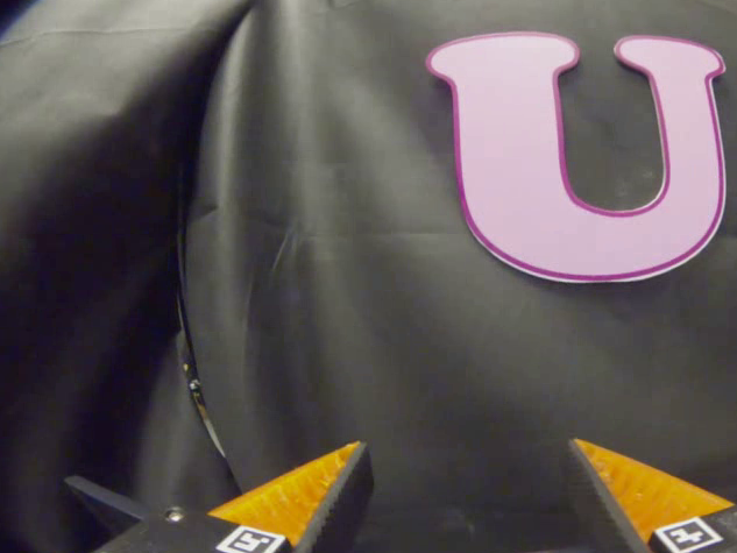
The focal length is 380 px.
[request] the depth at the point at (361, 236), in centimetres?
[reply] Roughly 37 centimetres
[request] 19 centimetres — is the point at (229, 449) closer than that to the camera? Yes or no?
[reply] No
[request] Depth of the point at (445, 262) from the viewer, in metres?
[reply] Roughly 0.34 metres
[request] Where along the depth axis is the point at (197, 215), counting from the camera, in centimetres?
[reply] Roughly 31 centimetres
